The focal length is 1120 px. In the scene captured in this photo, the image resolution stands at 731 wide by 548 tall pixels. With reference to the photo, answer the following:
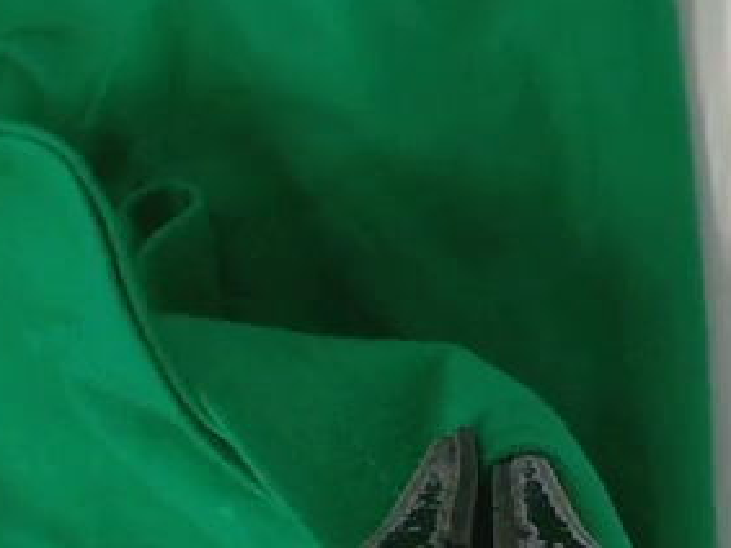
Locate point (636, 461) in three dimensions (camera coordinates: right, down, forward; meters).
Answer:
(0.050, 0.034, 0.198)

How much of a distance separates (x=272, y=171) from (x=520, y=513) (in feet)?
0.44

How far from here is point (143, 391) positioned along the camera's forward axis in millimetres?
230

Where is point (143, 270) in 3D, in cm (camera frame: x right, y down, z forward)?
(-4.4, -0.1, 23.5)

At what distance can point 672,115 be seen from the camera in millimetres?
189

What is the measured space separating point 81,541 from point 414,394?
0.317 ft

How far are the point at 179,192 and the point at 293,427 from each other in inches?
2.50

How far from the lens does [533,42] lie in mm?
199

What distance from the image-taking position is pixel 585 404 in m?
0.20

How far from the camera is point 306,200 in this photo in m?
0.23

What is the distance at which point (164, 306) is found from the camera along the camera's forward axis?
238 mm

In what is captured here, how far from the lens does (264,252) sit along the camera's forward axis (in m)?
0.24

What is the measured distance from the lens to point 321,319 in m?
0.23

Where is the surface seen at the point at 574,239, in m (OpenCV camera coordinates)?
(0.038, -0.006, 0.200)

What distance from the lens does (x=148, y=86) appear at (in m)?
0.25

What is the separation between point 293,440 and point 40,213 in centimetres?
7.4
